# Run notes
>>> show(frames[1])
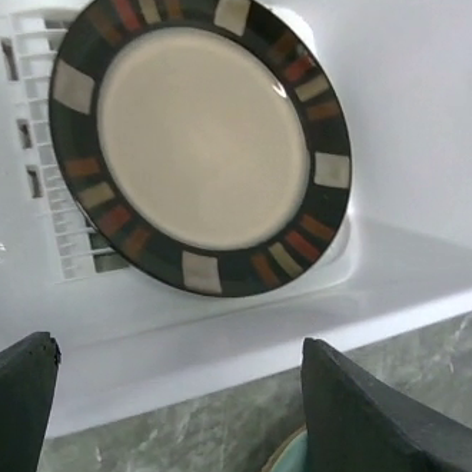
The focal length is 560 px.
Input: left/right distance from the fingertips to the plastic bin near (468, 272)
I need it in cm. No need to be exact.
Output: Right: 17 centimeters.
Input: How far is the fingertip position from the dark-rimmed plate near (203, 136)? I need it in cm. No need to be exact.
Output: ~27 centimeters.
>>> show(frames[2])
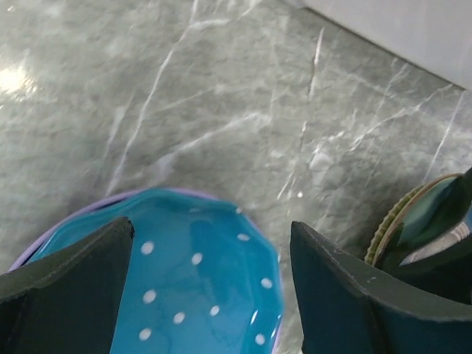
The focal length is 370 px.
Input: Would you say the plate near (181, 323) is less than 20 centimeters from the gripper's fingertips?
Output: Yes.
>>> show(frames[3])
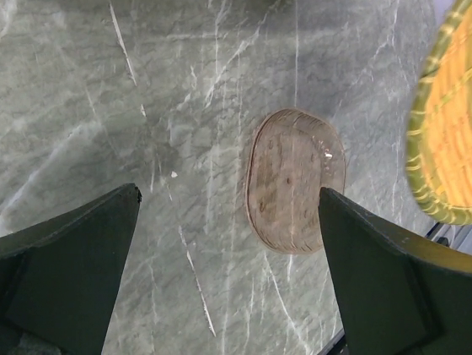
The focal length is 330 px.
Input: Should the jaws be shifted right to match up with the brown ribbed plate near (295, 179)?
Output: Yes.
